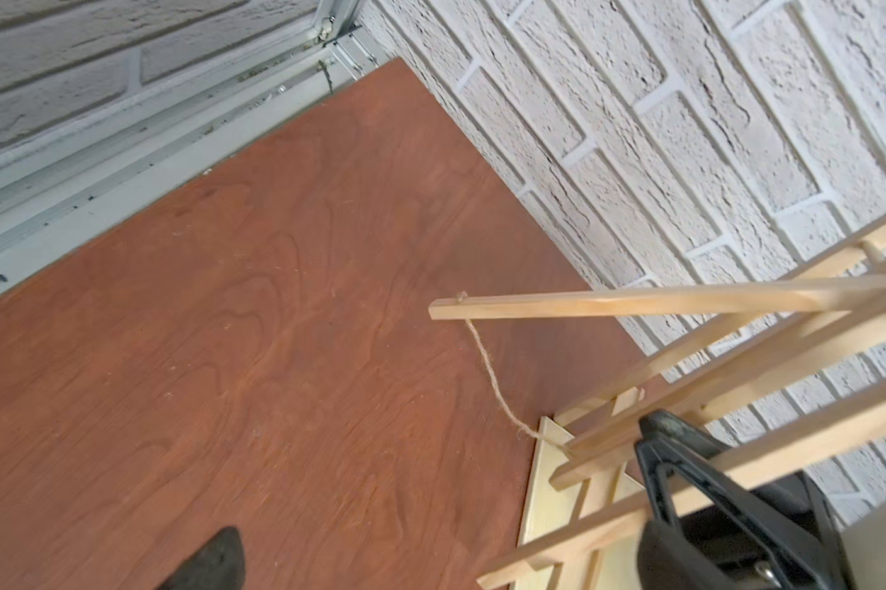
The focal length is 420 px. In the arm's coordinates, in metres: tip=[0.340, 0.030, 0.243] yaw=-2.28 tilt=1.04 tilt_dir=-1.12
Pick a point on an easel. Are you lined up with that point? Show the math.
Easel: at (826, 340)
Going straight down, the gripper lands at: (240, 521)
Offset right in the image ~ 0.222 m
Offset up in the image ~ 0.080 m
Image right, in the arm's axes = (cos(yaw), sin(yaw)) = (cos(-2.28), sin(-2.28)) = (-0.651, -0.759)
Image up, in the arm's axes = (-sin(yaw), cos(yaw)) = (0.759, -0.651)
Move = offset right * image right + offset up * image up = 0.222 * (-0.651, -0.759) + 0.080 * (0.759, -0.651) = (-0.084, -0.221) m
Goal = tip + move = (0.340, 0.030) + (-0.084, -0.221) = (0.256, -0.191) m
Length of the move = sqrt((-0.084)**2 + (-0.221)**2) = 0.236 m
Lined up (within 0.02 m)? 0.236 >= 0.02, so no
